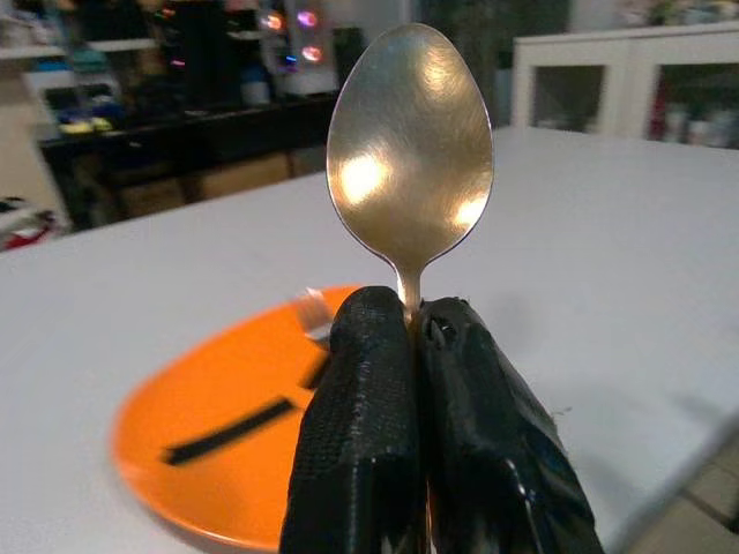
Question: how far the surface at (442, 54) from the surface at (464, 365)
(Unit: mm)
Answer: 82 millimeters.

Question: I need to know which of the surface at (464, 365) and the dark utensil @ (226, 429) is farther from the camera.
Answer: The dark utensil @ (226, 429).

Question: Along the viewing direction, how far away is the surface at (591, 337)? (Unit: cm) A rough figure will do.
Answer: 33 centimeters.

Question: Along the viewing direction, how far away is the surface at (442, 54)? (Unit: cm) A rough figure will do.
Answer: 12 centimeters.

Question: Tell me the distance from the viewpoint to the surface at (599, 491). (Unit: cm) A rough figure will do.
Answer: 23 centimeters.

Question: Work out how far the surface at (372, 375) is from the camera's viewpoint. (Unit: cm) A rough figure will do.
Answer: 7 centimeters.

